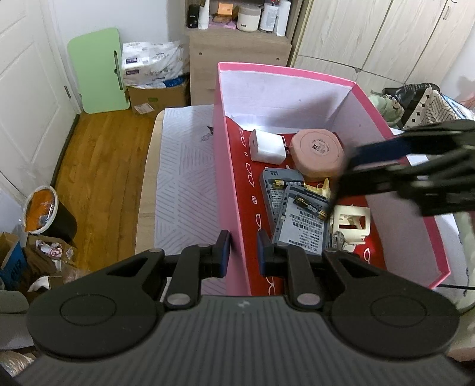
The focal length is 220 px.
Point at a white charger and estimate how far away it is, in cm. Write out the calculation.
Pixel: (266, 146)
Opposite edges: (248, 144), (285, 149)
Span in pixels = sqrt((285 - 248)**2 + (149 - 144)**2) = 37 px
Physical span ~ 4.8 cm
Distance = focal length * physical span / span in pixels = 220 * 4.8 / 37 = 28.5 cm
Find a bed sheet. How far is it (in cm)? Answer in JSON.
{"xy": [184, 178], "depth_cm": 27.7}
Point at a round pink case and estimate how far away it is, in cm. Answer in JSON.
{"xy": [316, 153], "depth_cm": 28.2}
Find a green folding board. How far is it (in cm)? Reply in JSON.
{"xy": [98, 71], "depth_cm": 106.3}
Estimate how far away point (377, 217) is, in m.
0.256
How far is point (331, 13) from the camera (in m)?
0.677
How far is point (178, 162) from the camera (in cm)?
29.0
